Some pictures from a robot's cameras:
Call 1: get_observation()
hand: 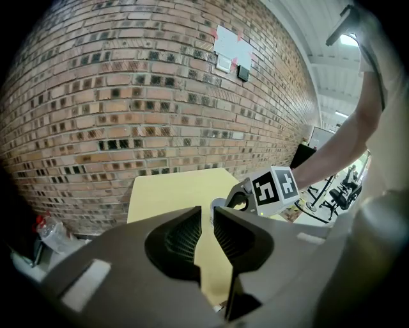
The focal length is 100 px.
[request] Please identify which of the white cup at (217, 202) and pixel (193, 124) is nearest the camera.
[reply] white cup at (217, 202)
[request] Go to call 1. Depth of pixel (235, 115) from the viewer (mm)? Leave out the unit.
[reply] 606
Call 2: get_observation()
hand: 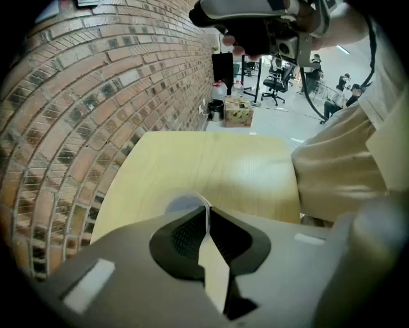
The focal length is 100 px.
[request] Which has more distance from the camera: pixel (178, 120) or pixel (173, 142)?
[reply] pixel (178, 120)
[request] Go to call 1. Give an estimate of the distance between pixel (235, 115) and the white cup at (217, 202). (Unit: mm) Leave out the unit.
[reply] 563
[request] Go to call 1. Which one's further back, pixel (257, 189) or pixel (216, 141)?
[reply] pixel (216, 141)
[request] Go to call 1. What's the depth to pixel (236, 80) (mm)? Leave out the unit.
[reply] 484
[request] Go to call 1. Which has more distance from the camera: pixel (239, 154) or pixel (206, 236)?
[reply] pixel (239, 154)
